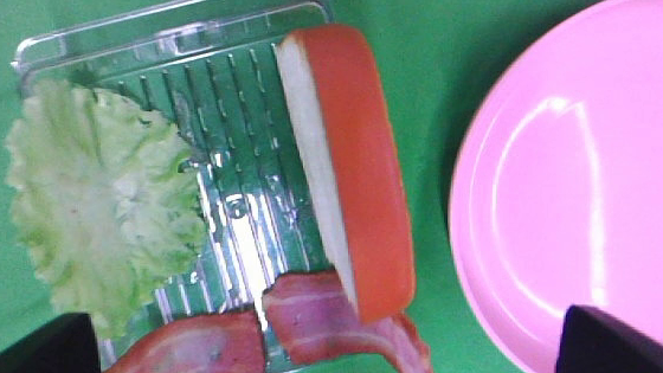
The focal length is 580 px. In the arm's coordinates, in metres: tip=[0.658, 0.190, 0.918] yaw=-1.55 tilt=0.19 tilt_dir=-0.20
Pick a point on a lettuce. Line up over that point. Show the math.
Lettuce: at (109, 223)
Spot straight below the gripper: (305, 193)
Offset right in the picture ≈ -0.094 m
Offset up in the picture ≈ -0.012 m
Picture right, in the arm's axes = (cos(yaw), sin(yaw)) = (cos(-1.55), sin(-1.55)) = (0.021, -1.000)
Picture up, in the arm's axes = (-sin(yaw), cos(yaw)) = (1.000, 0.021)
Move = offset right × picture right + offset up × picture up = -0.094 × (0.021, -1.000) + (-0.012) × (1.000, 0.021) = (-0.014, 0.094) m
Goal = tip + move = (0.658, 0.190) + (-0.014, 0.094) = (0.644, 0.284) m
Distance to move = √((-0.014)² + 0.094²) = 0.095 m
Lined up before the move (within 0.02 m)? 0.095 ≥ 0.02, so no
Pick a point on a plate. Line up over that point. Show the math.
Plate: at (580, 187)
Spot straight below the gripper: (305, 193)
Offset right in the picture ≈ 0.143 m
Offset up in the picture ≈ 0.005 m
Picture right, in the arm's axes = (cos(yaw), sin(yaw)) = (cos(-1.55), sin(-1.55)) = (0.021, -1.000)
Picture up, in the arm's axes = (-sin(yaw), cos(yaw)) = (1.000, 0.021)
Move = offset right × picture right + offset up × picture up = 0.143 × (0.021, -1.000) + 0.005 × (1.000, 0.021) = (0.008, -0.143) m
Goal = tip + move = (0.658, 0.190) + (0.008, -0.143) = (0.666, 0.047) m
Distance to move = √(0.008² + (-0.143)²) = 0.143 m
Lined up before the move (within 0.02 m)? 0.143 ≥ 0.02, so no
